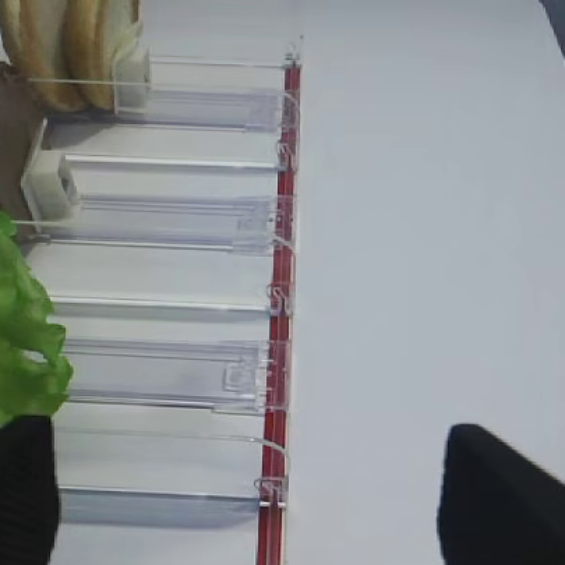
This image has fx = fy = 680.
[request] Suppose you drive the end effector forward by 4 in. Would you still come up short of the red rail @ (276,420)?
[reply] Yes.
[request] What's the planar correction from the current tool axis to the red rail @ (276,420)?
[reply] 0.4 in right, then 3.6 in down.
